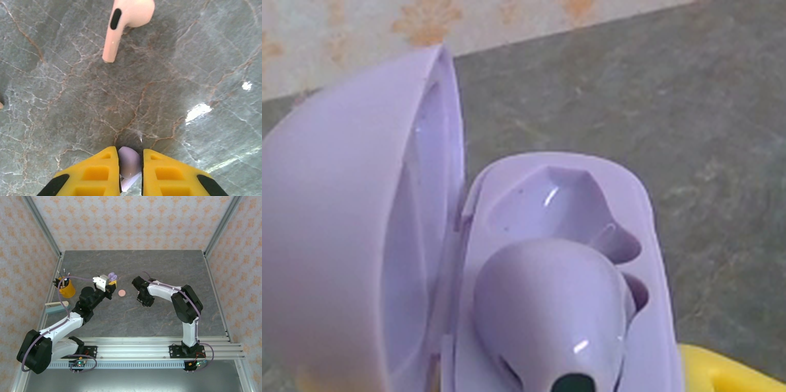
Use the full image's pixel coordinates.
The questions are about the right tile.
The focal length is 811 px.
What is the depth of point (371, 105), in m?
0.072
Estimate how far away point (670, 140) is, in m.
0.565
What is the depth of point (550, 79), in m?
0.625
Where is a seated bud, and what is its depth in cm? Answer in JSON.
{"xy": [555, 335], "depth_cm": 6.0}
